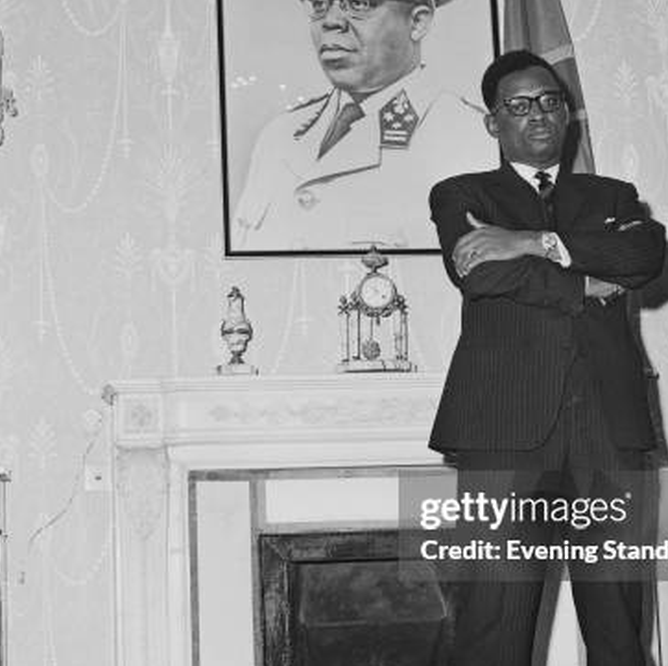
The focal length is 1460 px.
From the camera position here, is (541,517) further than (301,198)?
No

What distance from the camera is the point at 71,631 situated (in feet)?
13.1

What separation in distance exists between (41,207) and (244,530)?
113 centimetres

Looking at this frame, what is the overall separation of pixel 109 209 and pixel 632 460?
72.6 inches

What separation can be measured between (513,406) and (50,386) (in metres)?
1.71

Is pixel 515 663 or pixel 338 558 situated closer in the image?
pixel 515 663

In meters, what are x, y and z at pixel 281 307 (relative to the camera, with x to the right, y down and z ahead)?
(-0.15, -0.07, 4.18)

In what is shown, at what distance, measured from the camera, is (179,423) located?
3.71 metres

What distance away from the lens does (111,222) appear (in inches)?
164

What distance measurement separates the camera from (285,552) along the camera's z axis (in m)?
3.75

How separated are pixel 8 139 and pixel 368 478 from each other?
1425 millimetres

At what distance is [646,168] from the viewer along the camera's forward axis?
174 inches

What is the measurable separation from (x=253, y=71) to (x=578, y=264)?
1707 mm

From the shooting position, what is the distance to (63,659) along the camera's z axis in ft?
13.0

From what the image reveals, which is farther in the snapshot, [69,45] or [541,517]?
[69,45]

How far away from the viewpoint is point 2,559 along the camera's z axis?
148 inches

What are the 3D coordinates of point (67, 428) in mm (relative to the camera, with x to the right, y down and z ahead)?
(-742, 267, 4048)

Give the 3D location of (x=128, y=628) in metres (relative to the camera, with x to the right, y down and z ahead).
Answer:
(-0.52, 0.74, 3.65)

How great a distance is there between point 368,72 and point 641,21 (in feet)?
2.87

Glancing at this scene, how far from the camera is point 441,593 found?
3.87m

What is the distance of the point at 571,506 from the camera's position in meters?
2.79
